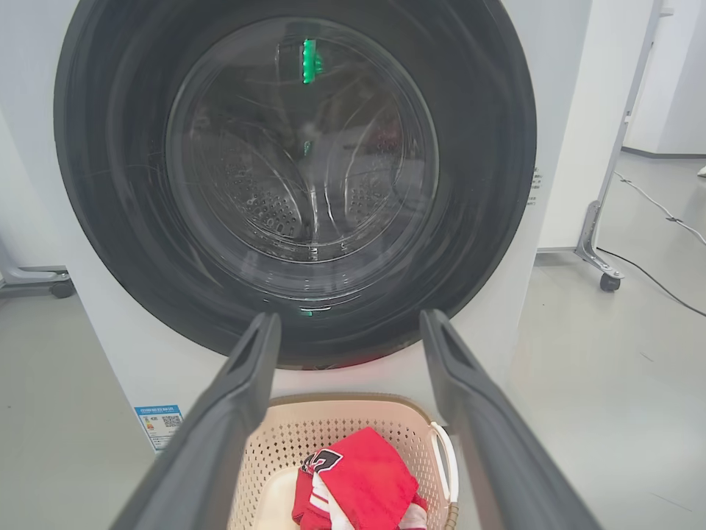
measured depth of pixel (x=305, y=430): 542 millimetres.
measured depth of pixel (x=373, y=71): 378 millimetres.
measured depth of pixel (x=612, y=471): 656 millimetres.
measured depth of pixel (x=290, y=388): 523 millimetres.
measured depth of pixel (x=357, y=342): 440 millimetres.
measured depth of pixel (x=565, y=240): 1204 millimetres.
